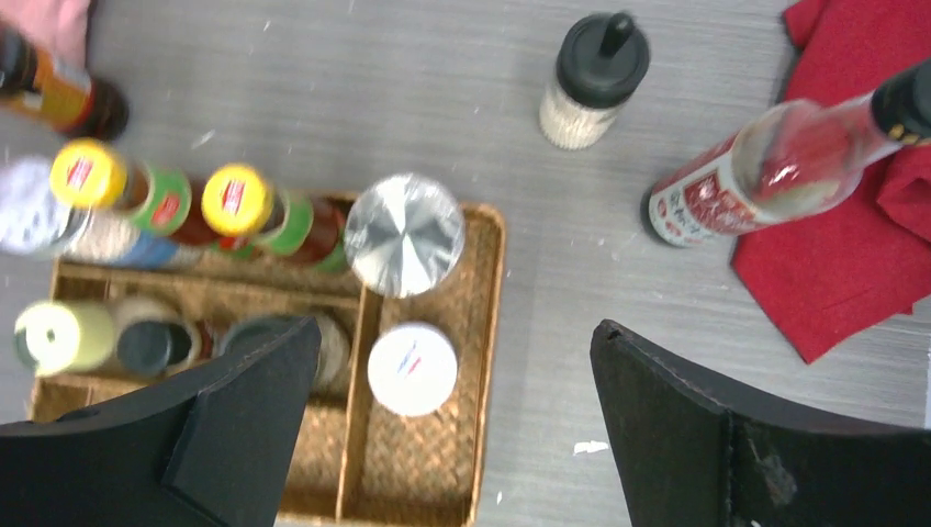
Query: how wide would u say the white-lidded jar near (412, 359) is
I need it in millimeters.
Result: 61 mm
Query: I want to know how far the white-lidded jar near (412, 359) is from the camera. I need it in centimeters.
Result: 32.4 cm
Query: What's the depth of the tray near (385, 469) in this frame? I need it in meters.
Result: 0.413 m
